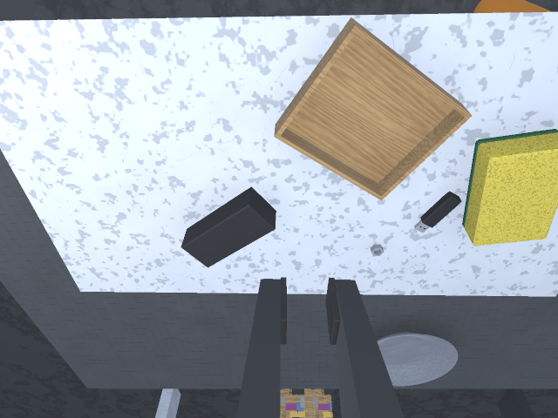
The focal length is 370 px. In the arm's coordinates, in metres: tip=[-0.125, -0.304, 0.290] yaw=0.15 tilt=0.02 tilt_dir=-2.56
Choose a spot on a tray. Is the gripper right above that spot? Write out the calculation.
Tray: at (369, 113)
Going straight down, the gripper lands at: (298, 71)
Offset right in the picture ≈ 0.064 m
Offset up in the picture ≈ -0.035 m
Picture right, in the arm's axes = (cos(yaw), sin(yaw)) = (cos(0.15), sin(0.15)) = (0.989, 0.149)
Picture up, in the arm's axes = (-sin(yaw), cos(yaw)) = (-0.149, 0.989)
Move = offset right × picture right + offset up × picture up = 0.064 × (0.989, 0.149) + (-0.035) × (-0.149, 0.989) = (0.069, -0.025) m
Goal = tip + move = (-0.125, -0.304) + (0.069, -0.025) = (-0.056, -0.329) m
Distance to move = √(0.069² + (-0.025)²) = 0.073 m
Lined up (within 0.02 m)? 0.073 ≥ 0.02, so no
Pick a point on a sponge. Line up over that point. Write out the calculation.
Sponge: at (513, 188)
Going straight down, the gripper lands at: (298, 71)
Offset right in the picture ≈ 0.197 m
Offset up in the picture ≈ -0.089 m
Picture right, in the arm's axes = (cos(yaw), sin(yaw)) = (cos(0.15), sin(0.15)) = (0.989, 0.149)
Picture up, in the arm's axes = (-sin(yaw), cos(yaw)) = (-0.149, 0.989)
Move = offset right × picture right + offset up × picture up = 0.197 × (0.989, 0.149) + (-0.089) × (-0.149, 0.989) = (0.208, -0.059) m
Goal = tip + move = (-0.125, -0.304) + (0.208, -0.059) = (0.083, -0.363) m
Distance to move = √(0.208² + (-0.059)²) = 0.216 m
Lined up already (within 0.02 m)? 0.216 ≥ 0.02, so no
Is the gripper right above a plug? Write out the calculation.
Plug: at (438, 212)
Going straight down, the gripper lands at: (298, 71)
Offset right in the picture ≈ 0.150 m
Offset up in the picture ≈ -0.139 m
Picture right, in the arm's axes = (cos(yaw), sin(yaw)) = (cos(0.15), sin(0.15)) = (0.989, 0.149)
Picture up, in the arm's axes = (-sin(yaw), cos(yaw)) = (-0.149, 0.989)
Move = offset right × picture right + offset up × picture up = 0.150 × (0.989, 0.149) + (-0.139) × (-0.149, 0.989) = (0.169, -0.115) m
Goal = tip + move = (-0.125, -0.304) + (0.169, -0.115) = (0.044, -0.419) m
Distance to move = √(0.169² + (-0.115)²) = 0.204 m
Lined up (within 0.02 m)? 0.204 ≥ 0.02, so no
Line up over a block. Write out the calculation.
Block: at (229, 228)
Going straight down, the gripper lands at: (298, 71)
Offset right in the picture ≈ -0.065 m
Offset up in the picture ≈ -0.149 m
Picture right, in the arm's axes = (cos(yaw), sin(yaw)) = (cos(0.15), sin(0.15)) = (0.989, 0.149)
Picture up, in the arm's axes = (-sin(yaw), cos(yaw)) = (-0.149, 0.989)
Move = offset right × picture right + offset up × picture up = -0.065 × (0.989, 0.149) + (-0.149) × (-0.149, 0.989) = (-0.042, -0.157) m
Goal = tip + move = (-0.125, -0.304) + (-0.042, -0.157) = (-0.167, -0.461) m
Distance to move = √((-0.042)² + (-0.157)²) = 0.163 m
Lined up already (within 0.02 m)? 0.163 ≥ 0.02, so no
